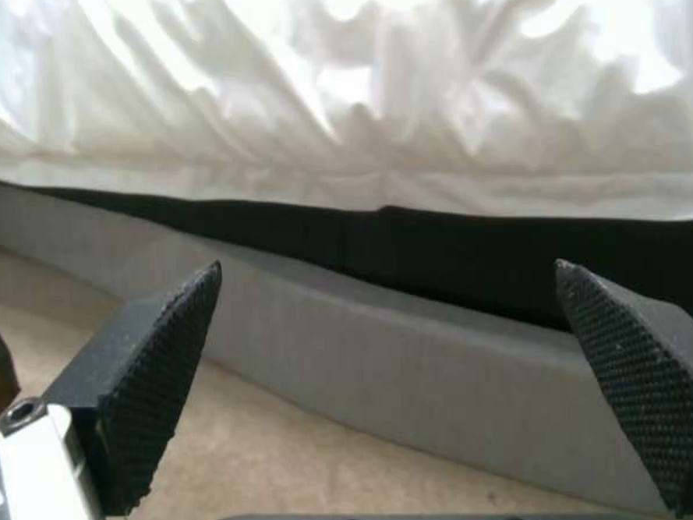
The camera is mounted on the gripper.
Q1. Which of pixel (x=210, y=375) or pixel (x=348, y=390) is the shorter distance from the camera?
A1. pixel (x=348, y=390)

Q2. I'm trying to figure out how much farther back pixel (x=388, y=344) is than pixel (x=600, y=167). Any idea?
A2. 14.2 centimetres

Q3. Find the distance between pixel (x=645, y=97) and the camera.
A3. 25.6 centimetres

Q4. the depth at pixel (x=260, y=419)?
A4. 50.7 centimetres

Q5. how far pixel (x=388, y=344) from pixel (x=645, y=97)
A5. 27.9 centimetres

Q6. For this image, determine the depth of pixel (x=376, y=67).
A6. 32.4 centimetres

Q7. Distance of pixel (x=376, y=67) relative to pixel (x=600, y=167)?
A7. 18.5 centimetres

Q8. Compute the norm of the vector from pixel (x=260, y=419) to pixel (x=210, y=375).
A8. 11.6 centimetres

